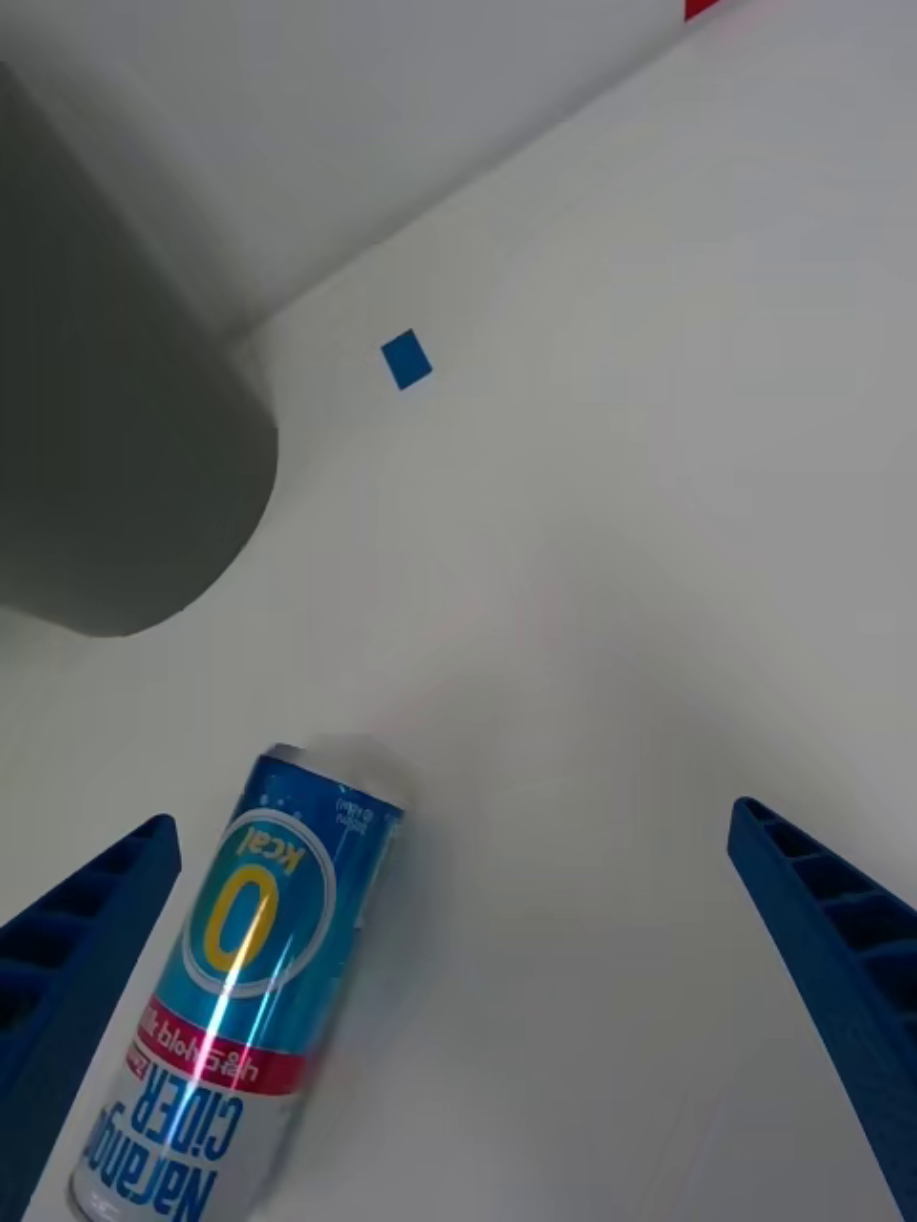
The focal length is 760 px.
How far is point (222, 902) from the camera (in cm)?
21.9
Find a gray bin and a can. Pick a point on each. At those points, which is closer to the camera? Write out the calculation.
Gray bin: at (98, 422), depth ≈ 27.9 cm
Can: at (237, 993), depth ≈ 20.9 cm
Depths: 20.9 < 27.9
Answer: can
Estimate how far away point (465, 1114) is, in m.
0.216
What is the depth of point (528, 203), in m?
0.393
